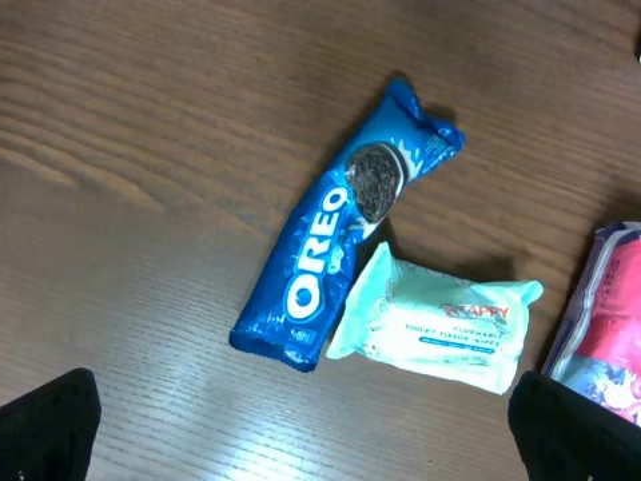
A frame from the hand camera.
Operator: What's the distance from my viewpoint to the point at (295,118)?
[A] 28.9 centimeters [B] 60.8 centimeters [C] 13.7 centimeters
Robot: A
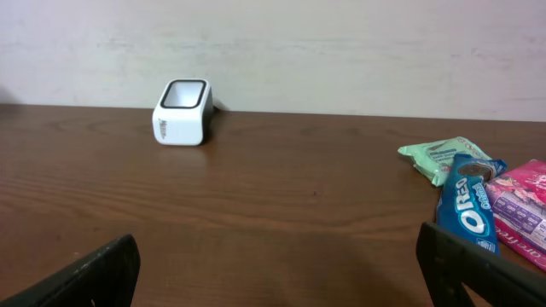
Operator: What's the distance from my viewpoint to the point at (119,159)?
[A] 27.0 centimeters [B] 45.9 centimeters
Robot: B
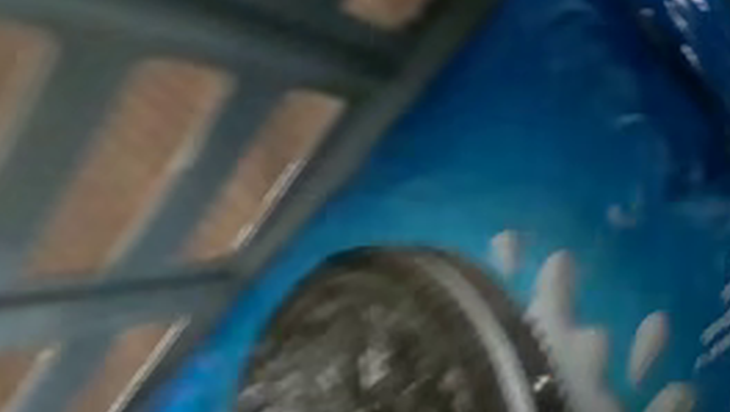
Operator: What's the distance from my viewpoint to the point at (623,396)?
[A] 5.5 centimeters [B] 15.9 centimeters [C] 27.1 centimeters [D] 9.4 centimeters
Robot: D
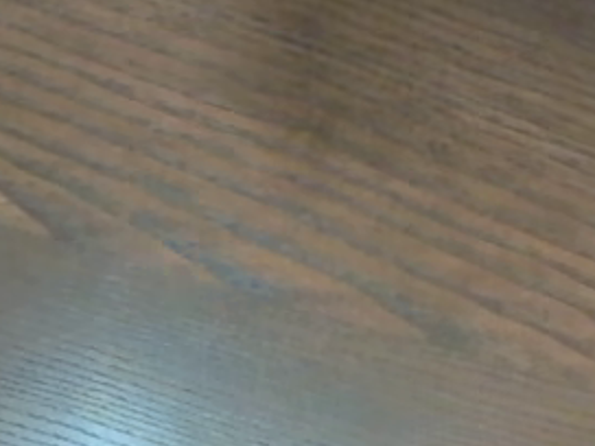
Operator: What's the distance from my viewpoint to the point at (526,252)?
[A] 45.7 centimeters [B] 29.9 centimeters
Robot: B
